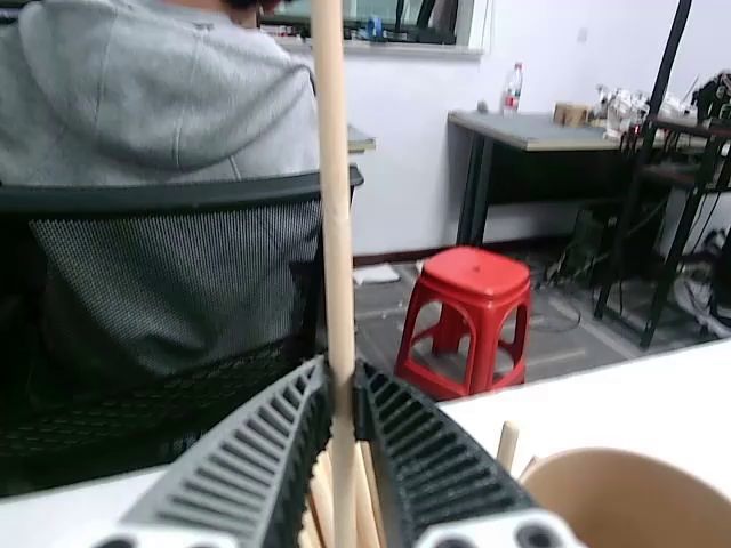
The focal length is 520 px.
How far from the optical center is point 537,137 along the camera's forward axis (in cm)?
183.4

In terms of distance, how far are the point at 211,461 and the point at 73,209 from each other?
416 millimetres

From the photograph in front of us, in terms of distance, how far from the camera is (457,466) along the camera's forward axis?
0.289 feet

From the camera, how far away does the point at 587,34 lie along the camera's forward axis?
219.7 centimetres

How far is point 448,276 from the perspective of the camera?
4.361ft

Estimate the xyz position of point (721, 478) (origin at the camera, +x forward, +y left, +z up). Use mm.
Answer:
(374, -266, -154)

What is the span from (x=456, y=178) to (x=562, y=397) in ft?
6.457

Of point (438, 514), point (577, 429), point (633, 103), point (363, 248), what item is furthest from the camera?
point (363, 248)

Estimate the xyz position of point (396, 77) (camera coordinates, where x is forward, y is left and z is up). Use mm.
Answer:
(2043, -170, 746)

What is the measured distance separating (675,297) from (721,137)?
66.4 cm

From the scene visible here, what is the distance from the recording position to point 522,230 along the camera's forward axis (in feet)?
7.870

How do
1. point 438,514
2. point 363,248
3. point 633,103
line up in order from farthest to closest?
point 363,248
point 633,103
point 438,514

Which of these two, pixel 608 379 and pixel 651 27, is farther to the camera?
pixel 651 27

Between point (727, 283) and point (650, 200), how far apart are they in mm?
436

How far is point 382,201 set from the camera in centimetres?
226.0

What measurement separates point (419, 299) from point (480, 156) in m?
1.015

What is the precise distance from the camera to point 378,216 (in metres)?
2.288

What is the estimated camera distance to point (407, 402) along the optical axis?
0.345 feet

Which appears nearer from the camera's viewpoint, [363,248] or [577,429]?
[577,429]

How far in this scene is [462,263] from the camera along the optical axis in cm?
139.8

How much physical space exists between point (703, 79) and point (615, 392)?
2453mm

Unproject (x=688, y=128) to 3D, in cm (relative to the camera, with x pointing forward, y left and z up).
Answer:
(159.4, -102.5, 42.5)
